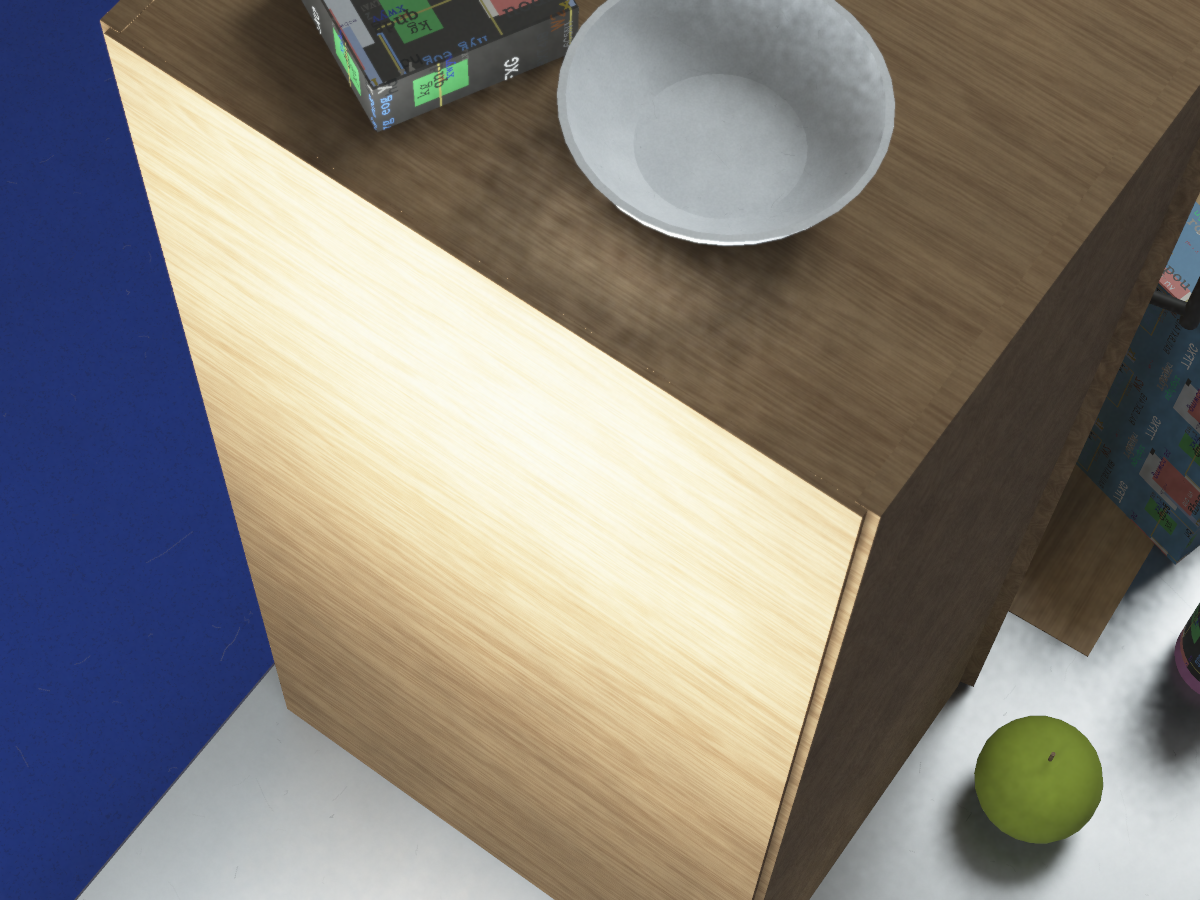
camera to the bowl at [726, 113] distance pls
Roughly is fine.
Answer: 835 millimetres
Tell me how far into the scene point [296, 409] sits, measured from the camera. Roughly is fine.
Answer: 1030 millimetres
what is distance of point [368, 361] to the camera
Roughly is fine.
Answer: 933 millimetres
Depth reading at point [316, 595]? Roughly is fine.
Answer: 1233 millimetres
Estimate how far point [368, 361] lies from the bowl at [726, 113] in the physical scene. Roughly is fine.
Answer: 190 millimetres
